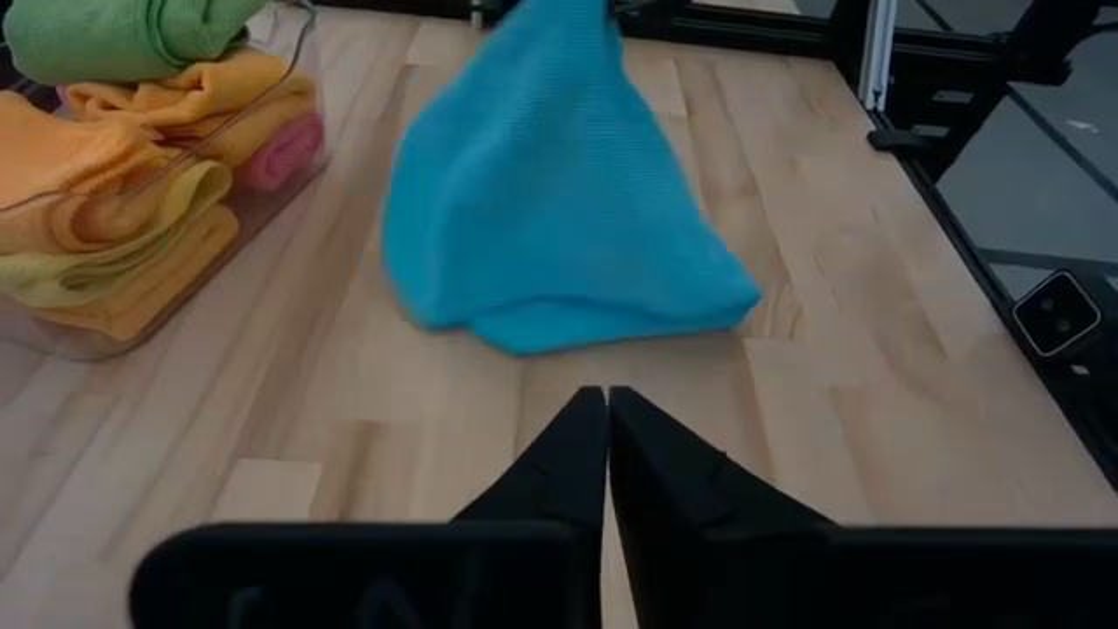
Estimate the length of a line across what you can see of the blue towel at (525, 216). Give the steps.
Physical size ≈ 17.3 cm
Edge pixels: (395, 286), (665, 143)
Apparent size = √((665 - 395)² + (286 - 143)²) = 306 px
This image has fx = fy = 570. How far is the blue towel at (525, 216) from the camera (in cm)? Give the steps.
Distance from the camera = focal length · physical size / apparent size = 570 · 17.3 / 306 = 32.2 cm
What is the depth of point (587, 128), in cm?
27.7
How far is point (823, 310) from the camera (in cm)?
38.0
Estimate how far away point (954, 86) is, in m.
0.660
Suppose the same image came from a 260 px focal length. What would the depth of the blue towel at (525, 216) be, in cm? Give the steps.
Distance from the camera = focal length · physical size / apparent size = 260 · 17.3 / 306 = 14.7 cm
